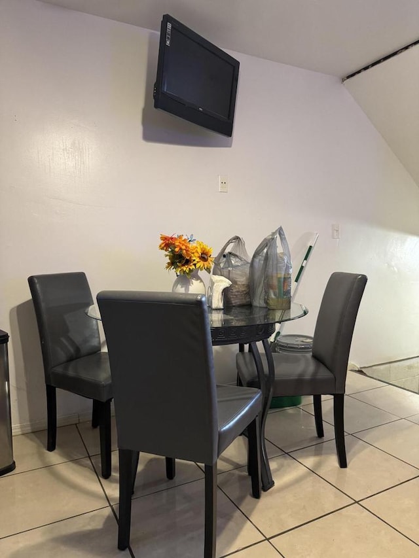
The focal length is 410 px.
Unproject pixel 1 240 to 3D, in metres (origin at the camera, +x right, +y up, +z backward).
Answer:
(-1.17, 0.22, -2.30)

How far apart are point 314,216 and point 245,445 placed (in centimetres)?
192

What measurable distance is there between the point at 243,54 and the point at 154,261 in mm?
1633

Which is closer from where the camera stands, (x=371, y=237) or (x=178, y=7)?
(x=178, y=7)

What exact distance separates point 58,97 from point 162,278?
1253 millimetres

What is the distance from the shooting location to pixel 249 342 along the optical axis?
5.64 ft

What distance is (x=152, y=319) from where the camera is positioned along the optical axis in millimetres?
1263

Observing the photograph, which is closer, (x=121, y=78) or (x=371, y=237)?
(x=121, y=78)

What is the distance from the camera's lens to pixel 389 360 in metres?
3.94

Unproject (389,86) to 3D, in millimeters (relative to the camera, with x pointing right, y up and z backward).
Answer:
(1407, 1502, -3184)

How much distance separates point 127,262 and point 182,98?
1065 mm

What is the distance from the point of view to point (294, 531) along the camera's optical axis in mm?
1573

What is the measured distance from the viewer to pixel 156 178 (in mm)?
2689

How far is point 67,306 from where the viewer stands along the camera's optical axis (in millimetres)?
2268

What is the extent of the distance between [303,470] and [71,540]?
1094mm

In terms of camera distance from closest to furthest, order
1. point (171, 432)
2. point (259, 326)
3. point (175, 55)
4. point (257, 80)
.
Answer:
point (171, 432) → point (259, 326) → point (175, 55) → point (257, 80)

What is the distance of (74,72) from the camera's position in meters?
2.42

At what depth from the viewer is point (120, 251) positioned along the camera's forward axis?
261 cm

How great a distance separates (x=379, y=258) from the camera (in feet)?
12.4

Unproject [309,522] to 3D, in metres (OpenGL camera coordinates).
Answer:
(0.40, -0.97, -1.62)

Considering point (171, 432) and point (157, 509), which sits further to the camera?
point (157, 509)

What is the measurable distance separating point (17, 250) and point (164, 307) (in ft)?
4.88

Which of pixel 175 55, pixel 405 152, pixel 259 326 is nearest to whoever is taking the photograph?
pixel 259 326
